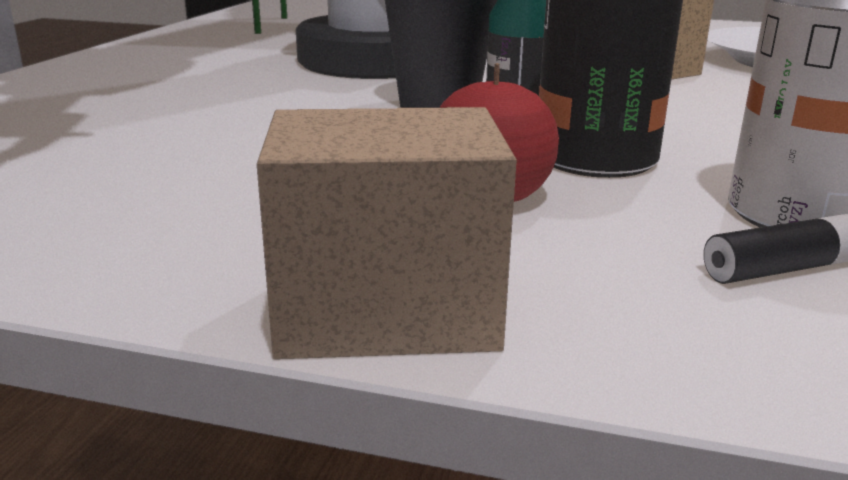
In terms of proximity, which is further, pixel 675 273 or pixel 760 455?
pixel 675 273

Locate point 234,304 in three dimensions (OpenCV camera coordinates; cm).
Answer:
(-7.5, 2.5, 30.3)

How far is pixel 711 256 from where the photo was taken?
1.062 ft

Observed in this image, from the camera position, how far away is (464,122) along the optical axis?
0.28 metres

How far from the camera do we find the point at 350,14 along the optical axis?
0.66 m

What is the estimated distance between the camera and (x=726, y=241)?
31.6 centimetres

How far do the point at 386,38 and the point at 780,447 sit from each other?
489mm

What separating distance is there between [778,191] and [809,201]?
1.4 cm

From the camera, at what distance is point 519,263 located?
33.9cm

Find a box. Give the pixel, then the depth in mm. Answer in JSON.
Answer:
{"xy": [386, 231], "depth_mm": 251}

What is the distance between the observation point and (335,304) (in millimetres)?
260

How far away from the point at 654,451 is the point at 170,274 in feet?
0.67

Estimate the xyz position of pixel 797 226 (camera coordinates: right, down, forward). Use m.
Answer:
(0.159, -0.006, 0.327)

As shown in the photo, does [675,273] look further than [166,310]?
Yes

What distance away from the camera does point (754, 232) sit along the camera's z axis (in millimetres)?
321

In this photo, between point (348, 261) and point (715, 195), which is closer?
point (348, 261)

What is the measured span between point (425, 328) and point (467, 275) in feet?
0.08

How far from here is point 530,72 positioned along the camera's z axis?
1.650 ft
